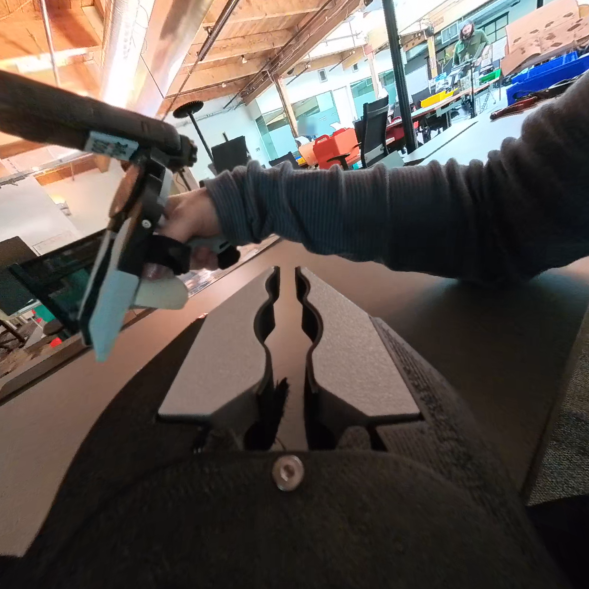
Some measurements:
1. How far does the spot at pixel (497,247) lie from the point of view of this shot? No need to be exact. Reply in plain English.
It's about 20 cm away.
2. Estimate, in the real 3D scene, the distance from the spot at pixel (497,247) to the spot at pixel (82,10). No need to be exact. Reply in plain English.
Close to 547 cm.
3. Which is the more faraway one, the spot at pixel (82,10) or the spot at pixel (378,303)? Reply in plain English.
My answer is the spot at pixel (82,10).
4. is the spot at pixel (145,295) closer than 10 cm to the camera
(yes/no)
no
